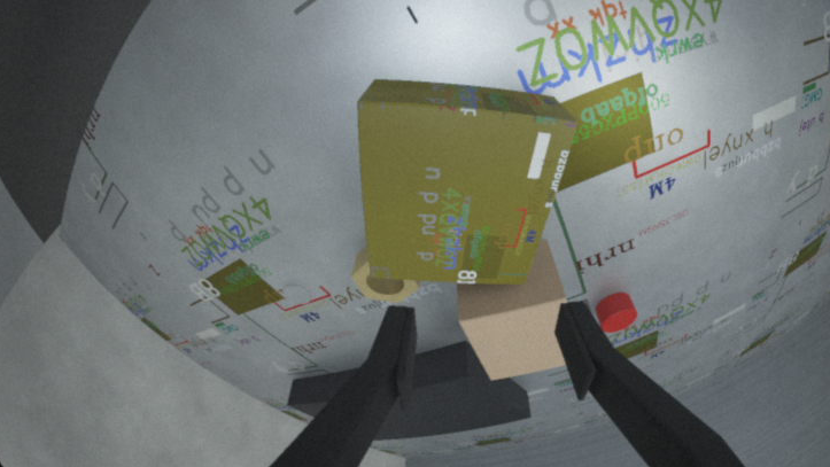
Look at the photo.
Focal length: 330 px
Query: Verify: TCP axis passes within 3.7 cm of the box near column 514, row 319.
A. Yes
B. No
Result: B
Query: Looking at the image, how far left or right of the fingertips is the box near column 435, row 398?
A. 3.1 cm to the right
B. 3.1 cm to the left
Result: B
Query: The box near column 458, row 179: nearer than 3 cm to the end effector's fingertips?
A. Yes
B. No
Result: B
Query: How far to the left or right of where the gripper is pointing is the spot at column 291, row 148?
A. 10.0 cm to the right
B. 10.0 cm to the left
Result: B
